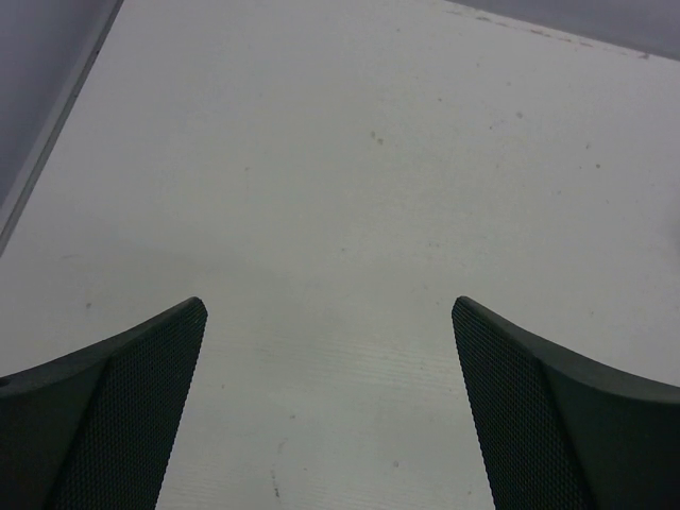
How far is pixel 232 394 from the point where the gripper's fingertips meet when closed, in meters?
0.22

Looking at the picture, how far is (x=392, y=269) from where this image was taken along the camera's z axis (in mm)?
394

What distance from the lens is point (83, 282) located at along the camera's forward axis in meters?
0.34

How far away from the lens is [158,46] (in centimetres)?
44.0

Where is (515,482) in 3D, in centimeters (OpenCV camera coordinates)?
(4.0, 5.3, 9.7)

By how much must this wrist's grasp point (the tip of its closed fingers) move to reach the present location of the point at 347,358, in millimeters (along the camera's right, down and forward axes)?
(9, 62, 210)

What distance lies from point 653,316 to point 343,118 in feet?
1.26

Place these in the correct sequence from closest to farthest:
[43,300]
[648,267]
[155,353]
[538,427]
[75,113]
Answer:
[538,427]
[155,353]
[43,300]
[75,113]
[648,267]

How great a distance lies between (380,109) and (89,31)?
33.2 centimetres

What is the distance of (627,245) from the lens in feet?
1.46

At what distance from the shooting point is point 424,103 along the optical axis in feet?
1.54

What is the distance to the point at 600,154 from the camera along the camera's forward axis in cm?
48.5

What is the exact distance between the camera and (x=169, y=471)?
0.31 m

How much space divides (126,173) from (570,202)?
0.46m

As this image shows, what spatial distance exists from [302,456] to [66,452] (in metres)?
0.28

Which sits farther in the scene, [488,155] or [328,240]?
[488,155]

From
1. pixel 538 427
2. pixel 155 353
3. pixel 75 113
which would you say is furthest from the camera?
pixel 75 113

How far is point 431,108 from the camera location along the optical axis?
468 mm

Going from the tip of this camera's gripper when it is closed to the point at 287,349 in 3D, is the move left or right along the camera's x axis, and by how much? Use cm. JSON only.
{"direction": "left", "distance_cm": 4.2}

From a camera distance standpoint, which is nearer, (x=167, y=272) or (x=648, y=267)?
(x=167, y=272)

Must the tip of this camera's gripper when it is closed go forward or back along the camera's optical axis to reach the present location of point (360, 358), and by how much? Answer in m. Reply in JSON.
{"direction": "forward", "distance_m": 0.212}

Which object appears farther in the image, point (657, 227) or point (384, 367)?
point (657, 227)

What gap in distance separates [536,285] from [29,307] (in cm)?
45.4

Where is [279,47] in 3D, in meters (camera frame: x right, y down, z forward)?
(-0.075, -0.238, 0.465)

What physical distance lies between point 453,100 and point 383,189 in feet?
0.50

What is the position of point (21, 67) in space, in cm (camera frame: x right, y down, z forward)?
(-30.9, -18.1, 39.0)

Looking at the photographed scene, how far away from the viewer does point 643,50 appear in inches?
22.22
